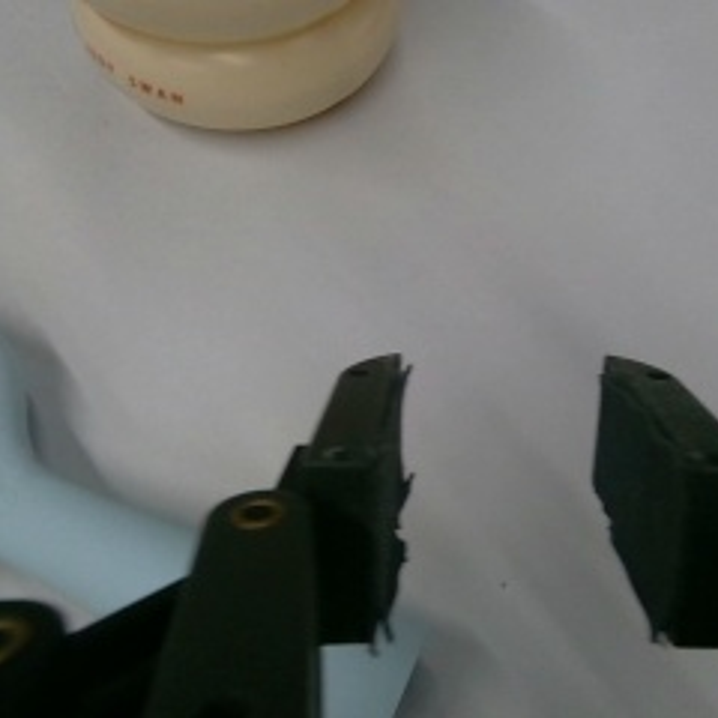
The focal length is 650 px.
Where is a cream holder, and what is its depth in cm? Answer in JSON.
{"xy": [258, 82], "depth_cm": 19.0}
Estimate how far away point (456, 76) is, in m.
0.228
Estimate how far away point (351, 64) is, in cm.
20.1
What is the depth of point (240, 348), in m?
0.180
